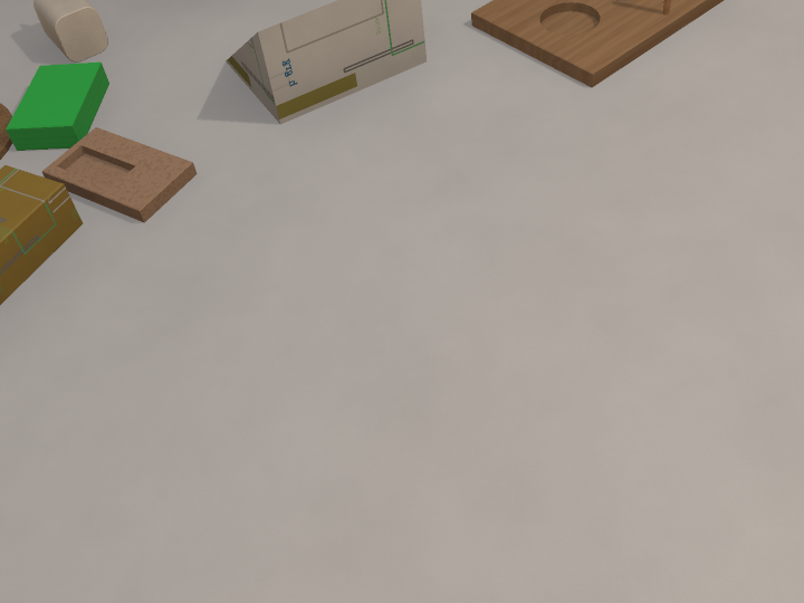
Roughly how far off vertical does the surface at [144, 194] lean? 90 degrees
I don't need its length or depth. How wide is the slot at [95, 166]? 2.0 centimeters
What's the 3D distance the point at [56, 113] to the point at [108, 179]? 6.2 centimeters
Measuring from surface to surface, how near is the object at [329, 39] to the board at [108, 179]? 5.9 centimeters
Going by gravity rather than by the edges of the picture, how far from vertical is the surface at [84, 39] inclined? 0 degrees
